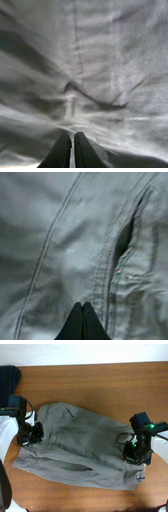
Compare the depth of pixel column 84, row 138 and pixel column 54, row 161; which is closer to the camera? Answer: Pixel column 54, row 161
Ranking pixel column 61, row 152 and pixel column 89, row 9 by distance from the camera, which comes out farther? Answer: Pixel column 89, row 9
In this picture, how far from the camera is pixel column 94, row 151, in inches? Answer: 2.6 inches
